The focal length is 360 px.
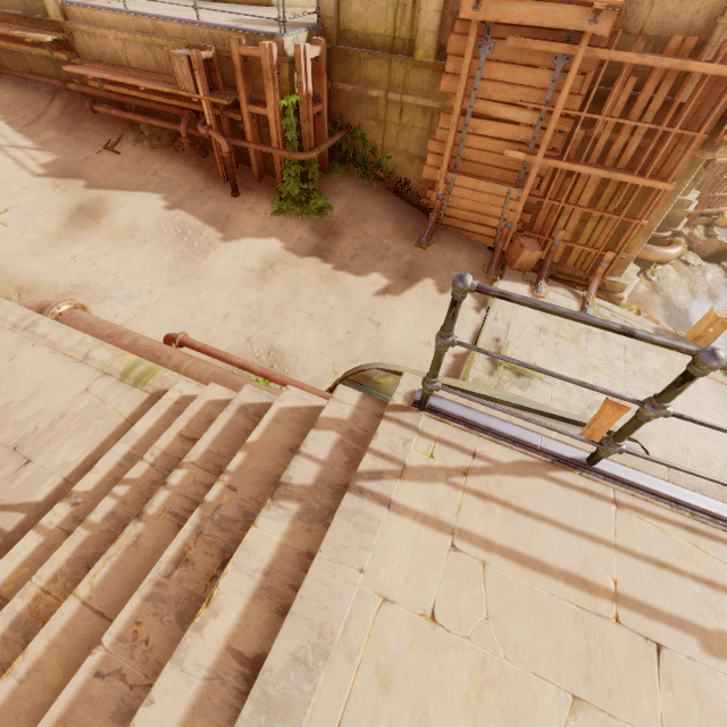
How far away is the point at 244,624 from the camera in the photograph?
68.9 inches

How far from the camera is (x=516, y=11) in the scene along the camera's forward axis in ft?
21.3

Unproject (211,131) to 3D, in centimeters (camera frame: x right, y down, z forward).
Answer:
(-339, -519, 812)

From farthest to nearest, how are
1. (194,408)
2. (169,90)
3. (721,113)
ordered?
(169,90) > (721,113) > (194,408)

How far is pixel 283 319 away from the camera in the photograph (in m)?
7.34

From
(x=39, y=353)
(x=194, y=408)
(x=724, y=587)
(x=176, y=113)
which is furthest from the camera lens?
(x=176, y=113)

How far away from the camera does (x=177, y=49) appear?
25.2 feet

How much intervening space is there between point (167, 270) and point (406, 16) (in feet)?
24.2

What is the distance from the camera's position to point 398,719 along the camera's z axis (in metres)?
1.45

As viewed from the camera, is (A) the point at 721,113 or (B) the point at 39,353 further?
(A) the point at 721,113

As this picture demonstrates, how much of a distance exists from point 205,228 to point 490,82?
6.99 meters

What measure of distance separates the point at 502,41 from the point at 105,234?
9165 mm

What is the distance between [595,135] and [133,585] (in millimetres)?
10282

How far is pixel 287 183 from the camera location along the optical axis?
889 centimetres

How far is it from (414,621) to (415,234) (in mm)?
9091

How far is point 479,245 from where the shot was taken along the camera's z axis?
384 inches

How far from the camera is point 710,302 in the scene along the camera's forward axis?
1369cm

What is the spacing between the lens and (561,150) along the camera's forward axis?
8000mm

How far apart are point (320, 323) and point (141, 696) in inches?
243

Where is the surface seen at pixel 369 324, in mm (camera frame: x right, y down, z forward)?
(129, -810, 7512)

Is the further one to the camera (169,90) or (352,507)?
(169,90)

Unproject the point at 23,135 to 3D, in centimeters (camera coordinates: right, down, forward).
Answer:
(-877, -587, 937)

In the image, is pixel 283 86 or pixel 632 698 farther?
pixel 283 86
